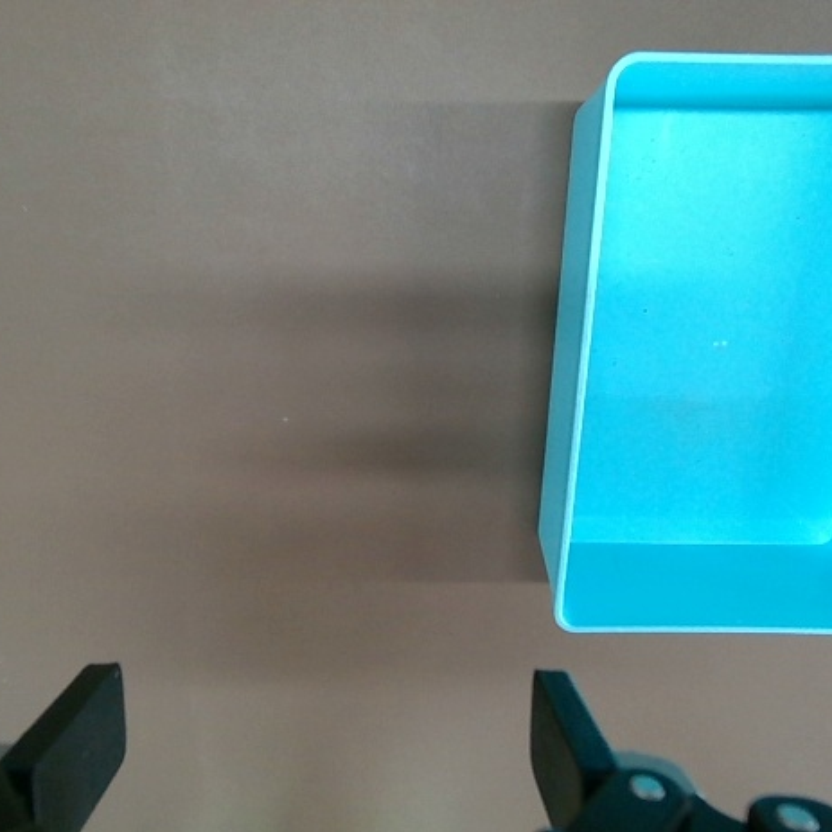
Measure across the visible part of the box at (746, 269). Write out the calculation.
Actual span ≈ 32.0 cm
Endpoints: (744, 632), (748, 57)
Span in pixels = √((748 - 744)² + (632 - 57)²) = 575 px
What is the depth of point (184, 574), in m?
0.532
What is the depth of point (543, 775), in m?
0.137
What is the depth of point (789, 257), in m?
0.452
